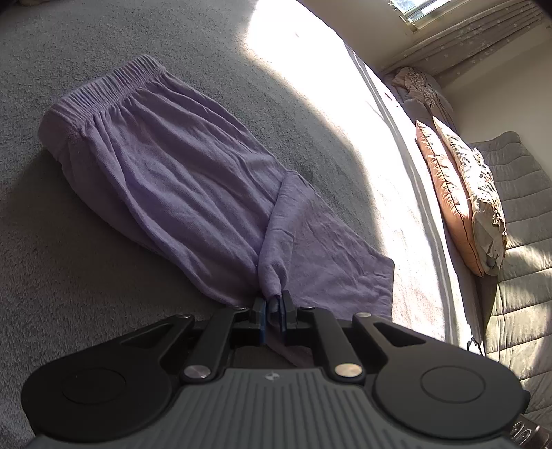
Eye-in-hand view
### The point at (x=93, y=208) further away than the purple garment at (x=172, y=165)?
no

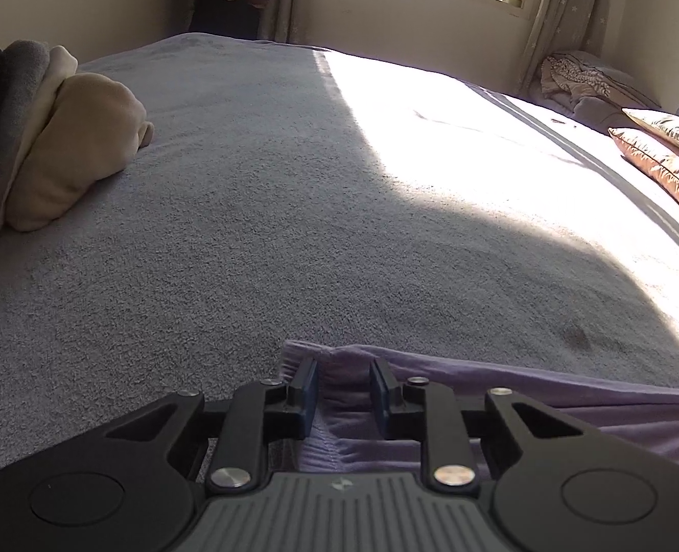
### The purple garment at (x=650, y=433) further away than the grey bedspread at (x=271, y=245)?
no

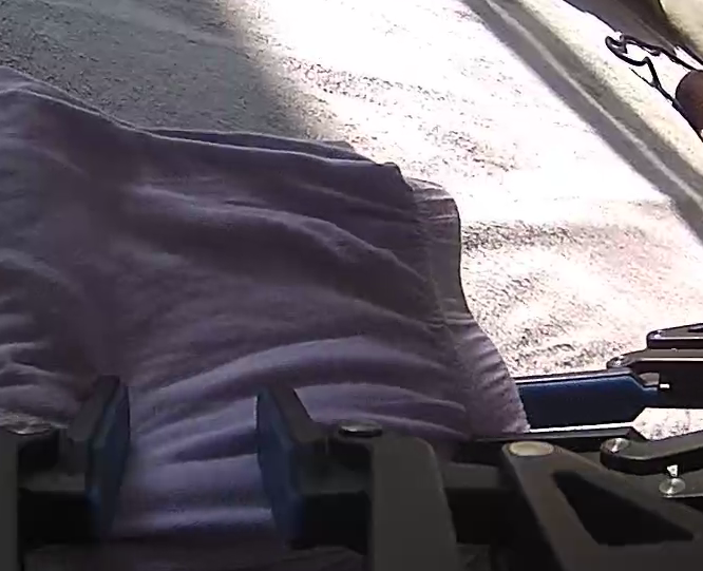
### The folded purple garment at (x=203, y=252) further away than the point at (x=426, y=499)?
yes

